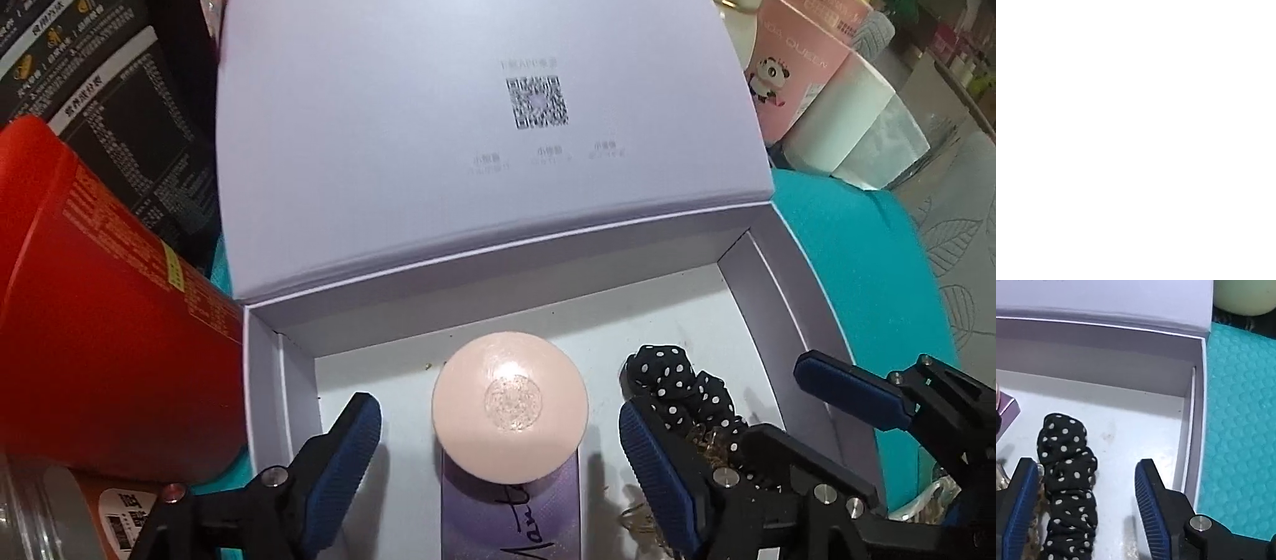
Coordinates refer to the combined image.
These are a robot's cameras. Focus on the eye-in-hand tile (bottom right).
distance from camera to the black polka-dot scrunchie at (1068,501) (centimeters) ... 13.6
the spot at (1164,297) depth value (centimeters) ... 14.7
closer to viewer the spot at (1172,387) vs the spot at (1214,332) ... spot at (1172,387)
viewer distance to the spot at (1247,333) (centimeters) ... 21.6
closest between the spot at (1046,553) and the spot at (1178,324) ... spot at (1046,553)
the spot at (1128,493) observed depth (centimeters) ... 16.2
